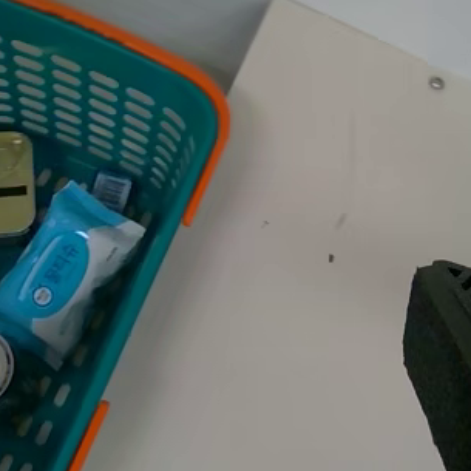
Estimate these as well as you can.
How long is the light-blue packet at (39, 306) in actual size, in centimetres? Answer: 14.3
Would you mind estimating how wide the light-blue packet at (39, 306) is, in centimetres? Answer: 6.9
